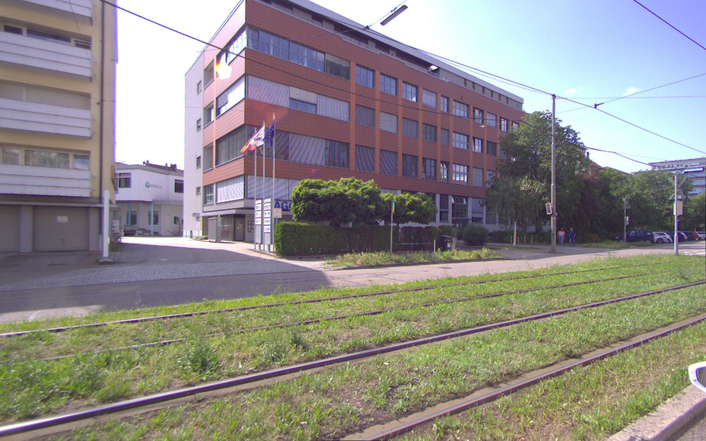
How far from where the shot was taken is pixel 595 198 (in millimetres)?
43582

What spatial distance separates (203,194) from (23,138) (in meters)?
23.7

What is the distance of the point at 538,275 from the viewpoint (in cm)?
1060

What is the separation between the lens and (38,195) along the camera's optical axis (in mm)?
17398

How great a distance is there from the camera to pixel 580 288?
28.0ft

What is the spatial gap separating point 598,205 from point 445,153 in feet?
61.9

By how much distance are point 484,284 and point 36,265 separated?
15.2 meters

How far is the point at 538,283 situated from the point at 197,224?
129 feet

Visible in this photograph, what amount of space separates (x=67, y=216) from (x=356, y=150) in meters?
26.7

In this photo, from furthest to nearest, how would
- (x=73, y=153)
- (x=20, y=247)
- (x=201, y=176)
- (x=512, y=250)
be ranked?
(x=201, y=176) → (x=512, y=250) → (x=73, y=153) → (x=20, y=247)

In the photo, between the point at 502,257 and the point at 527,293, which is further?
the point at 502,257

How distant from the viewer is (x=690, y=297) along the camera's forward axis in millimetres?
7327

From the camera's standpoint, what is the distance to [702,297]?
292 inches

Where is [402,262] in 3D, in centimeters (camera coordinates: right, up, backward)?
(213, -173, -1665)

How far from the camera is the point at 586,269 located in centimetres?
1216

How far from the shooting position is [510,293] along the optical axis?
760 cm

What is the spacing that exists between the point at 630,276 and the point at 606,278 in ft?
3.10

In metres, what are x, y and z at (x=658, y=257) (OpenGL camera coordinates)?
(13.72, -1.49, -16.38)

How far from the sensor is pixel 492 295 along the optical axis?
746 centimetres

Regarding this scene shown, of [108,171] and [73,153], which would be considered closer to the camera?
[73,153]

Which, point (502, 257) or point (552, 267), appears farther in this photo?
point (502, 257)

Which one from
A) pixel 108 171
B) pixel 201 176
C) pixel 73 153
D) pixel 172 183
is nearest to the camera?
pixel 73 153

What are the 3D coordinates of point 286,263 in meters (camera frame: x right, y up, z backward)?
(-2.83, -1.58, -14.91)
